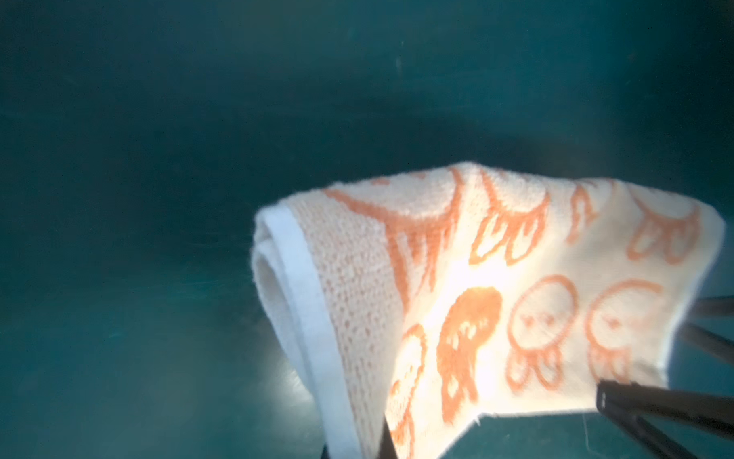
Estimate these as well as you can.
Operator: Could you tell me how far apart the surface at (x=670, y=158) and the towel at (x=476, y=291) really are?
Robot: around 15.2 centimetres
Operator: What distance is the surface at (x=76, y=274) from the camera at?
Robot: around 11.5 centimetres
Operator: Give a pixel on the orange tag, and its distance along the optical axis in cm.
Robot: I can't spot any orange tag.
